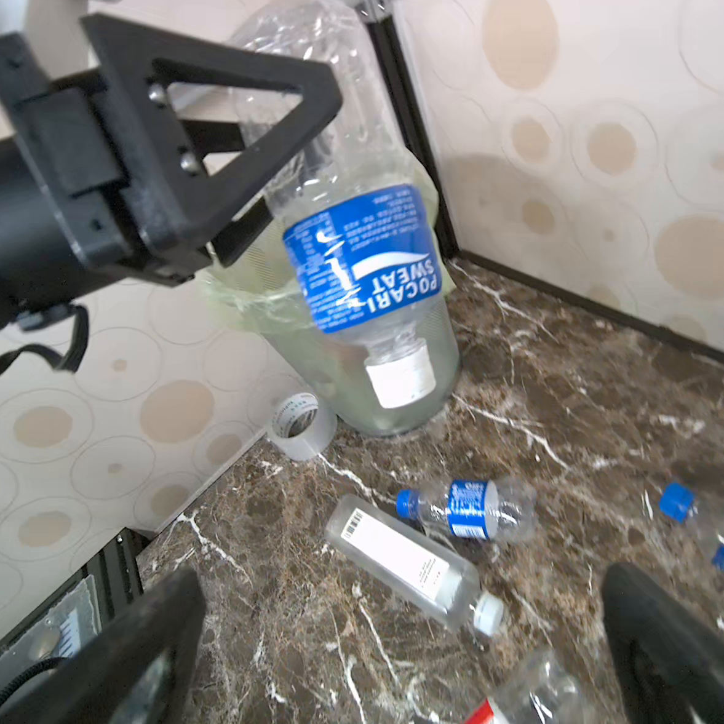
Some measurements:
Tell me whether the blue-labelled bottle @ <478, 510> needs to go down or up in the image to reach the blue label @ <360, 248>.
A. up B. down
A
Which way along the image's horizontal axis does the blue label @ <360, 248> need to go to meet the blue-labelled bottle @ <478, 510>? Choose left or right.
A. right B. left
A
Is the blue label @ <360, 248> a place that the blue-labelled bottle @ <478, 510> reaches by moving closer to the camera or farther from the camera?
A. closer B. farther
A
